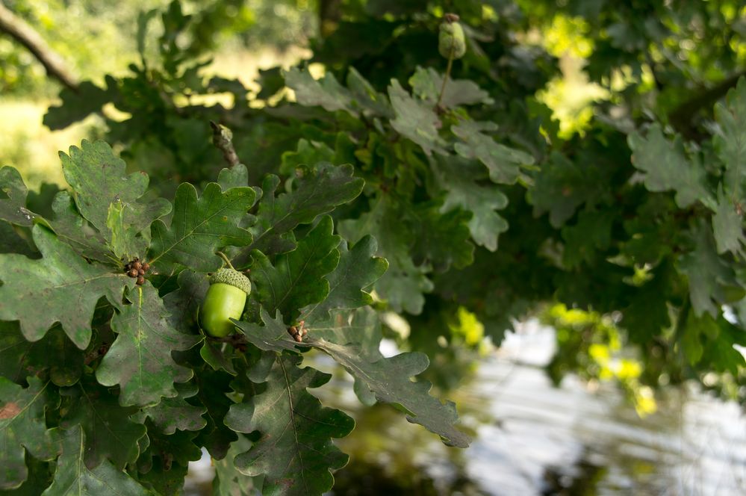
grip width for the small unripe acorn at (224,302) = 15 millimeters.
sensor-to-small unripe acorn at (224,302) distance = 426 millimeters.
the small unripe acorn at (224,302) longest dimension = 25 millimeters.
